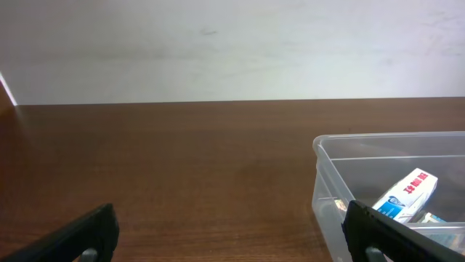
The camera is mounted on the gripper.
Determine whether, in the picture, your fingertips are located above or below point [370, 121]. Below
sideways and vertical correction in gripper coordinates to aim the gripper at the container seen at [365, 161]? 167 mm to the right, 91 mm down
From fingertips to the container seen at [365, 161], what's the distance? Around 260 mm
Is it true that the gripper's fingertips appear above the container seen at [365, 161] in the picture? No
